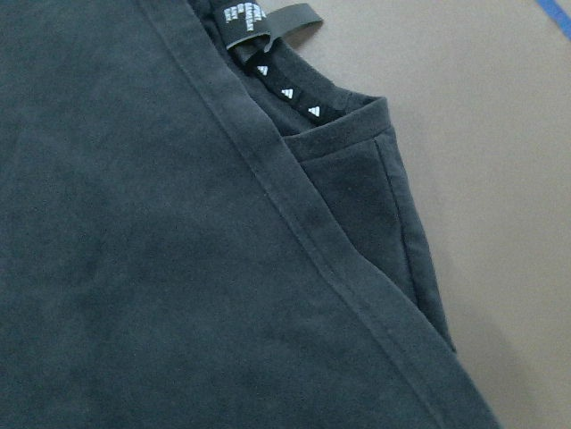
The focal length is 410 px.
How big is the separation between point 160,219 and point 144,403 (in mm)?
78

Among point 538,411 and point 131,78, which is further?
point 131,78

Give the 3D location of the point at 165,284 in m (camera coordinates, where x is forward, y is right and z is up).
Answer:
(0.186, -0.055, -0.032)

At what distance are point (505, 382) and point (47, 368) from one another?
19.7 cm

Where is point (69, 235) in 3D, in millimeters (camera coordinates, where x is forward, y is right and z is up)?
(195, -103, -11)

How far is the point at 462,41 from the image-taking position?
21.5 centimetres

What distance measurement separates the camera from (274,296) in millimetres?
179

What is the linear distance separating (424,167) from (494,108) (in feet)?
0.153

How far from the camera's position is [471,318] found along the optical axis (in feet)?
0.602

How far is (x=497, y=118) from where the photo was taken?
203 millimetres

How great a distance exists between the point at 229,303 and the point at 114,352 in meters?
0.054

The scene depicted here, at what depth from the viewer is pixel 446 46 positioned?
0.706 ft

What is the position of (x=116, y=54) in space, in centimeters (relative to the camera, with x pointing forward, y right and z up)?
(21.2, -8.8, 8.1)

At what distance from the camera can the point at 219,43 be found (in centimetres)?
21.2

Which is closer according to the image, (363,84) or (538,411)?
(538,411)

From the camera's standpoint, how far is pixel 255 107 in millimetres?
194

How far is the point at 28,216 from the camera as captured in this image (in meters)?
0.198

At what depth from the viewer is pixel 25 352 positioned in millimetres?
179

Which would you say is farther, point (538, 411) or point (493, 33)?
point (493, 33)

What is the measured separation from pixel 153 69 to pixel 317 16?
3.64 inches

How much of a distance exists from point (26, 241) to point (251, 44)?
146mm
